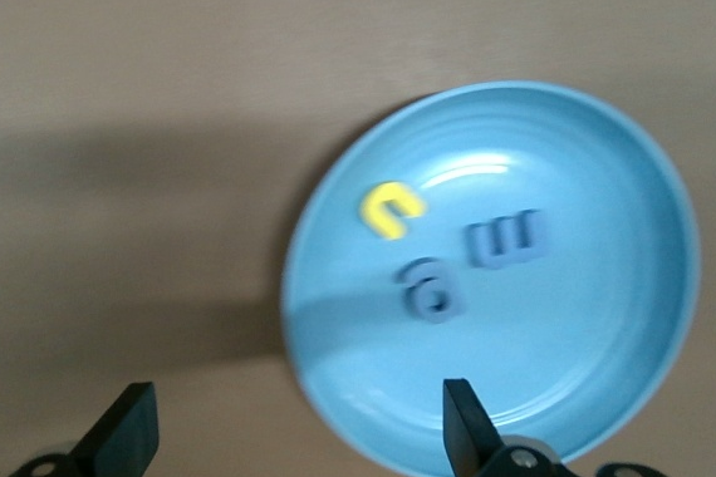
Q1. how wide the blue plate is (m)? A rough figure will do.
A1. 0.20 m

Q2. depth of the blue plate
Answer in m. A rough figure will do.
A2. 0.25 m

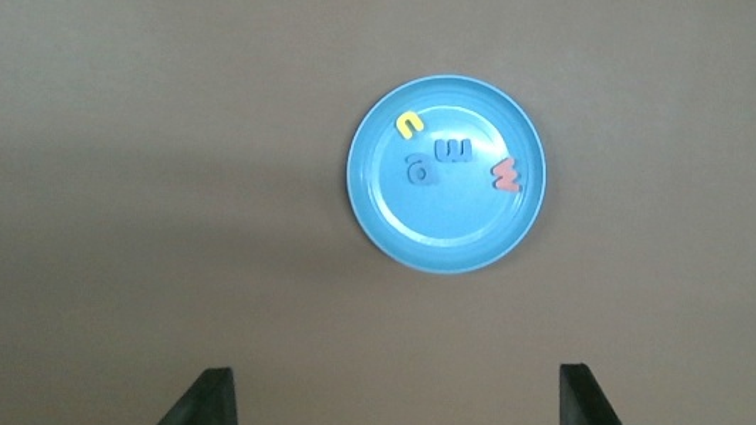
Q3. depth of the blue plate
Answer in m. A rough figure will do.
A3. 0.57 m

